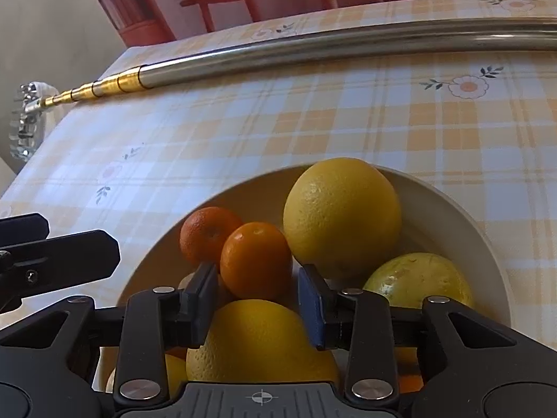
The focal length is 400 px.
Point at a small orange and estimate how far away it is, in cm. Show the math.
Location: (256, 261)
Edges: (220, 259), (291, 262)
Size in the image = sqrt((291 - 220)^2 + (262 - 259)^2) = 71 px
Actual size ≈ 3.3 cm
Distance = focal length * actual size / size in the image = 400 * 3.3 / 71 = 18.6 cm
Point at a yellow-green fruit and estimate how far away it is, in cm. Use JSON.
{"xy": [341, 209], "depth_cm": 16.2}
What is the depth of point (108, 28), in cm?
117.9
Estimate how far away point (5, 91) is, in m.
1.152
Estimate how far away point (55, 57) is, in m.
1.170
